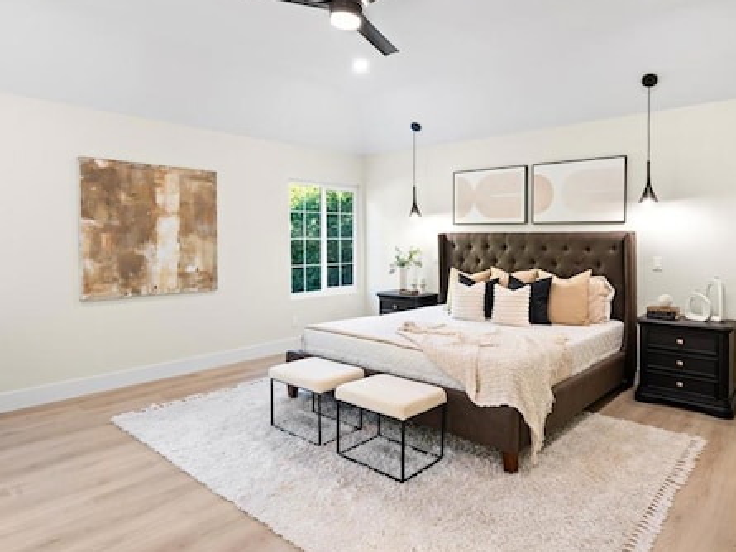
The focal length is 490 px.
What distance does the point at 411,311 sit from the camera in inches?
209

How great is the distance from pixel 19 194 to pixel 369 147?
390cm

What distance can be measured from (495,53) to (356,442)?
3449 mm

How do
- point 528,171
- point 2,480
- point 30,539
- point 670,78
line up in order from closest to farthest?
1. point 30,539
2. point 2,480
3. point 670,78
4. point 528,171

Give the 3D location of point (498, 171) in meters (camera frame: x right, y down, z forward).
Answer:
(1.49, -1.20, 5.45)

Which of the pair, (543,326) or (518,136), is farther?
(518,136)

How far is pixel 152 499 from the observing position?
114 inches

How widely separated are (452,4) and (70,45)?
9.76ft

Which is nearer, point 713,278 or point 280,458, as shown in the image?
point 280,458

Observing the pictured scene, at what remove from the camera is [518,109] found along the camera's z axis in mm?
4966

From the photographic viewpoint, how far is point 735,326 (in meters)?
3.72

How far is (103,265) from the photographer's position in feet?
15.8

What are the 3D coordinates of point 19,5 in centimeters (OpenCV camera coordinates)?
(-242, -190, 359)

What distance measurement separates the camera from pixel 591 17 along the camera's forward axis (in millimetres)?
3445

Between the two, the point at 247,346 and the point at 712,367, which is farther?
the point at 247,346

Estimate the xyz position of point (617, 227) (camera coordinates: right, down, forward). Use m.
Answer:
(2.46, -0.48, 4.64)

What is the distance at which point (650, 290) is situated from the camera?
4490 mm

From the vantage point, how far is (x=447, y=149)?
5.98m

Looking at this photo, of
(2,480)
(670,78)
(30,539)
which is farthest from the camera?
(670,78)

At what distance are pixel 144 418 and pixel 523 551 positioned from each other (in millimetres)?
3044

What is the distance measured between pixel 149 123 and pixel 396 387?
368 cm

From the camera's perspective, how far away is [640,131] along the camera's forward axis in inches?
173

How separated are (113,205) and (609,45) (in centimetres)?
464
